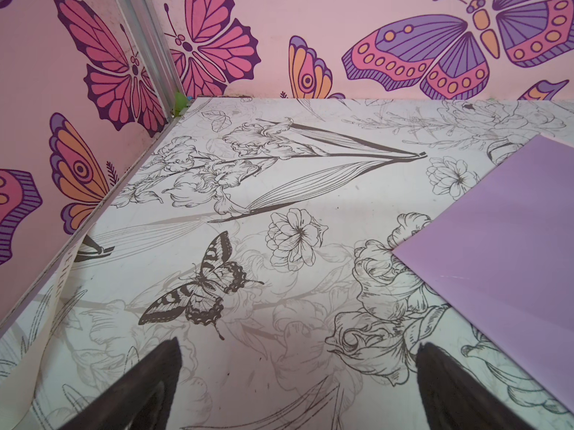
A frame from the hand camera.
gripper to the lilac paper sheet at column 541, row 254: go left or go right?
Should be right.
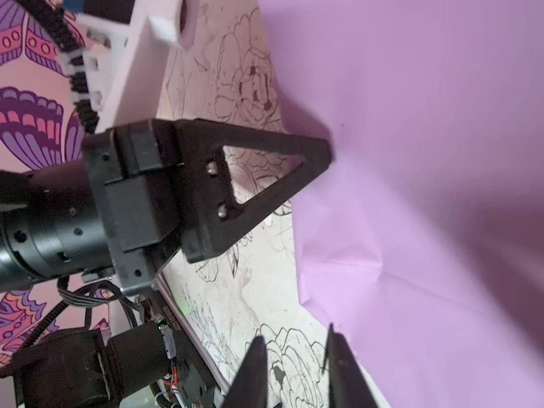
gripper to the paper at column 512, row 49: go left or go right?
Should be right.
